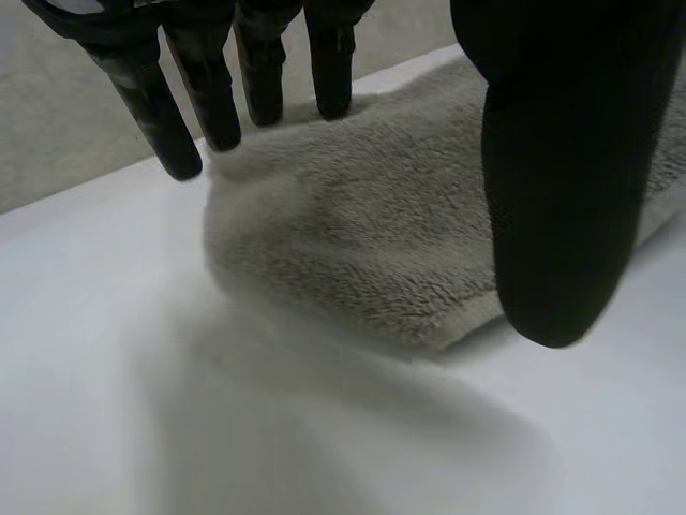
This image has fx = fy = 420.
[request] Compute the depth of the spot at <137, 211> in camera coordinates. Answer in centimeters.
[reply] Looks like 37.5 centimeters.
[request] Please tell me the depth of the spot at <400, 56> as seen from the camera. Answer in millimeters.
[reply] Depth: 836 millimeters.
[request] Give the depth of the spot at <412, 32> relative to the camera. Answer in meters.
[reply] It's roughly 0.838 meters from the lens.
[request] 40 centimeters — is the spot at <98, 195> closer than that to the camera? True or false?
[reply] False.
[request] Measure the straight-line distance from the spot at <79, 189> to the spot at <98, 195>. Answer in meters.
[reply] Estimated: 0.060 meters.
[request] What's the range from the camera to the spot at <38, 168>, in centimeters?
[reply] Somewhere near 53.8 centimeters.
